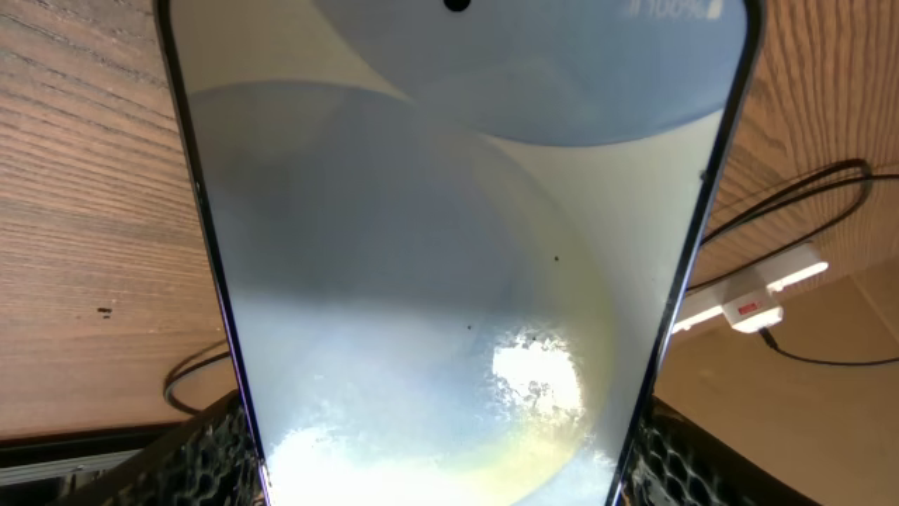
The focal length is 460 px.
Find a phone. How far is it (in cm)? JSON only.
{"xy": [454, 152], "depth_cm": 6.3}
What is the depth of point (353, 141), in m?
0.062
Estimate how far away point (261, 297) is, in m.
0.074
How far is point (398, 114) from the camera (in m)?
0.061
